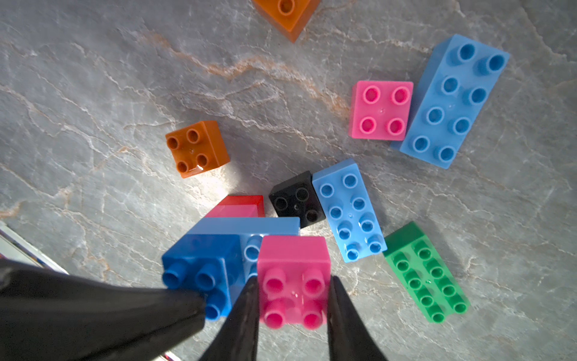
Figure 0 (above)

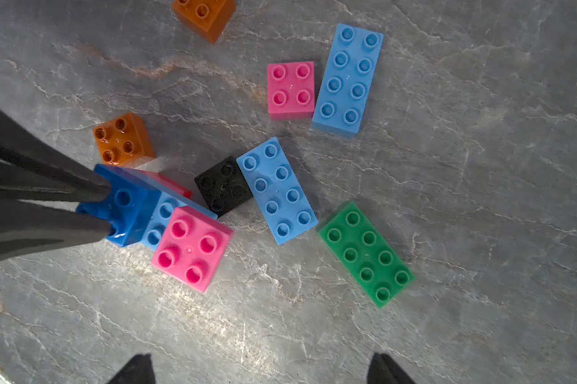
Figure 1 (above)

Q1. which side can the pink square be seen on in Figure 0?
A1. right

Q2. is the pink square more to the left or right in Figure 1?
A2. left

